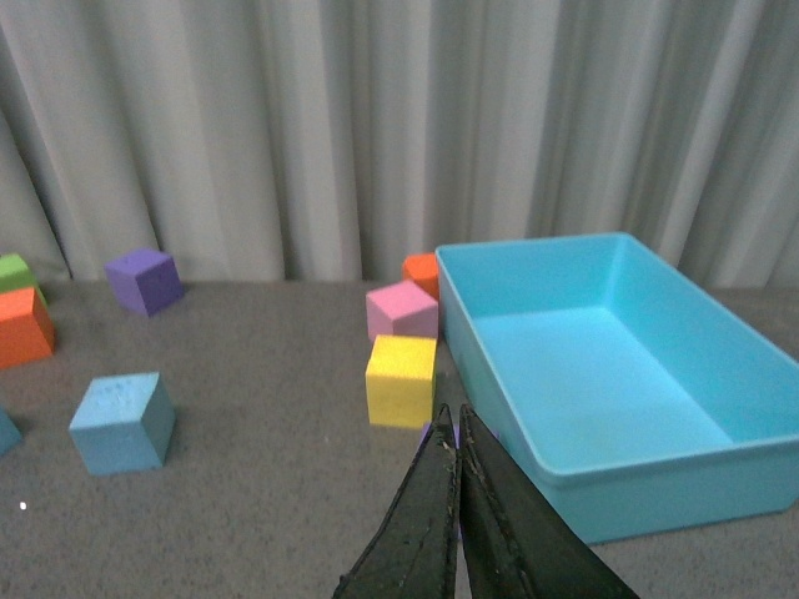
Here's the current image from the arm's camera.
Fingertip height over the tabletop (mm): 273
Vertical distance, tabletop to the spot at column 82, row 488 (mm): 0
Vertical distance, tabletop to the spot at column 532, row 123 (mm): 215
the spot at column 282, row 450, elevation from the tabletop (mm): 0
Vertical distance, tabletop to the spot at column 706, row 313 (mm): 89
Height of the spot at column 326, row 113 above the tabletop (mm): 229
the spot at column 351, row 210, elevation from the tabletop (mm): 102
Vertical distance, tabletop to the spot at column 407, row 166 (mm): 156
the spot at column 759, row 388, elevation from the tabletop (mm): 67
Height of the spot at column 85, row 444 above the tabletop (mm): 39
